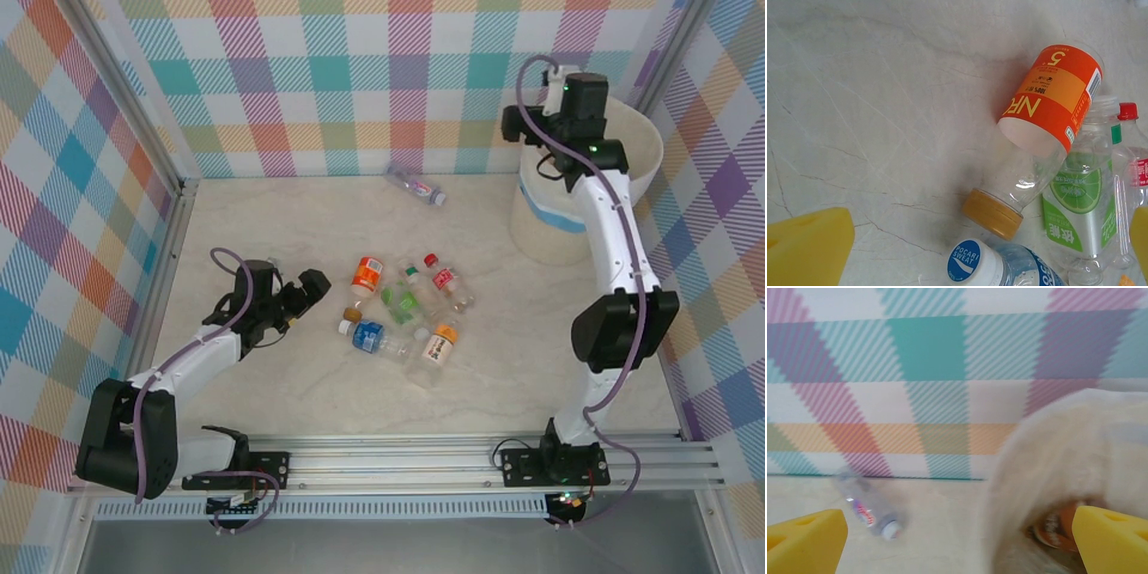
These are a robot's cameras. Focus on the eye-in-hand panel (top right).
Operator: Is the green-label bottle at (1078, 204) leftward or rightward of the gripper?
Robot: It's right for the green-label bottle at (1078, 204).
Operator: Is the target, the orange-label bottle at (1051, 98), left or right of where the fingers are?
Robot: Hmm, right.
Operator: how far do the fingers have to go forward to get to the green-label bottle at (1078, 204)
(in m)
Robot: 0.107 m or so.
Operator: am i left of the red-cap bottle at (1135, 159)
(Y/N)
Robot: Y
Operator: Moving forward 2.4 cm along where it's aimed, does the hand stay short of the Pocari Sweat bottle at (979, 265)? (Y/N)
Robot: Y
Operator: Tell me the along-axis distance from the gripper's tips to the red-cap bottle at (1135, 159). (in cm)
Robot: The red-cap bottle at (1135, 159): 18.6 cm.
